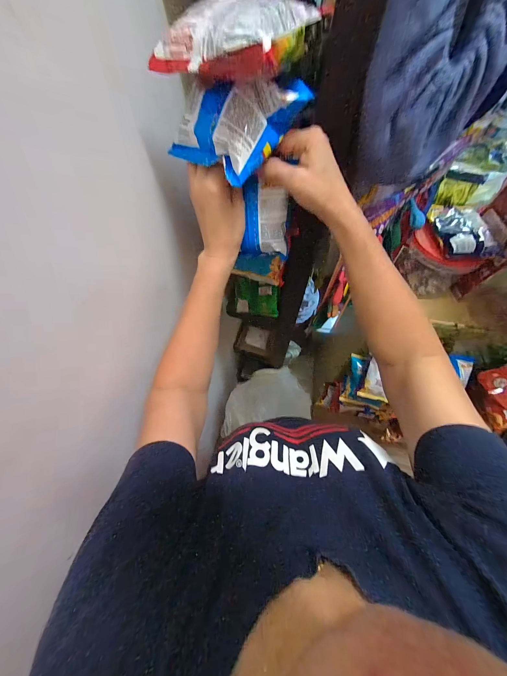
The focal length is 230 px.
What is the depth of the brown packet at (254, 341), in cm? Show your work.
Edges: (236, 336), (270, 346)
Physical span ~ 15.1 cm
Span in pixels = sqrt((270 - 236)**2 + (346 - 336)**2) = 35 px
Distance from the camera = focal length * physical span / span in pixels = 230 * 15.1 / 35 = 99.2 cm
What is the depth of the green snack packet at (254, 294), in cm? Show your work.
Edges: (235, 296), (278, 296)
Physical span ~ 10.6 cm
Span in pixels = 278 - 235 = 43 px
Distance from the camera = focal length * physical span / span in pixels = 230 * 10.6 / 43 = 56.7 cm
